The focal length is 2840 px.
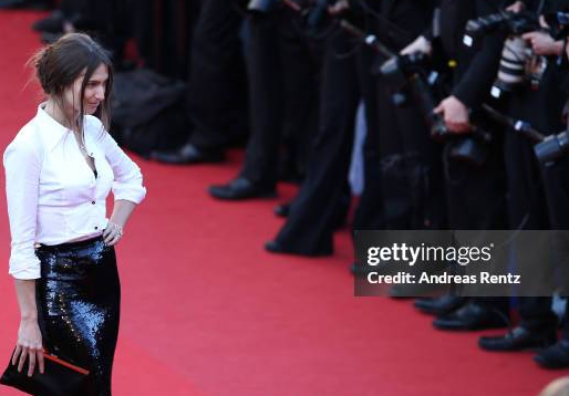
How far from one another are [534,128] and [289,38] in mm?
3926

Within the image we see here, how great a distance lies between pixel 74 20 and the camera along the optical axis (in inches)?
760

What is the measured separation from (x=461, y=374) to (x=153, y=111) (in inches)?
223

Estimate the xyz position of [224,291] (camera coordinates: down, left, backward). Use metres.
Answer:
(0.41, 0.27, -12.50)

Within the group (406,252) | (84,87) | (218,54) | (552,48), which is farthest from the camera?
(218,54)

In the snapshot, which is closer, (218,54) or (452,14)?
(452,14)

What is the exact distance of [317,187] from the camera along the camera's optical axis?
1358 centimetres

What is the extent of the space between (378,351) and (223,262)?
6.70 ft

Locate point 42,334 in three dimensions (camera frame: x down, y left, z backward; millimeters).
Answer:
(393, 695, -8168)

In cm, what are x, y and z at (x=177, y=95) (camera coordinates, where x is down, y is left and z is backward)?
(-59, 62, -1648)

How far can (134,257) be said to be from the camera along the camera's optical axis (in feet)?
43.6

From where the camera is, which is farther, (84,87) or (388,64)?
(388,64)

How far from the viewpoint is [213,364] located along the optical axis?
431 inches

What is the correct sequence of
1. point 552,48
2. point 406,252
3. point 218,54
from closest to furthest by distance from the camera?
point 552,48 → point 406,252 → point 218,54

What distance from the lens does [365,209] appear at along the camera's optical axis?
13.6 m

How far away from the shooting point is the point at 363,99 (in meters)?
13.3

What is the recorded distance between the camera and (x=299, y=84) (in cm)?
1485

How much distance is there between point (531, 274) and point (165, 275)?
1.99 metres

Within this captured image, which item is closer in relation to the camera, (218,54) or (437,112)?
(437,112)

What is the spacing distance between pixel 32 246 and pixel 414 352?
368 centimetres

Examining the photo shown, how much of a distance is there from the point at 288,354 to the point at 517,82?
1.41 m

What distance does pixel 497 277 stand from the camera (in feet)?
39.5

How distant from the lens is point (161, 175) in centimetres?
1574
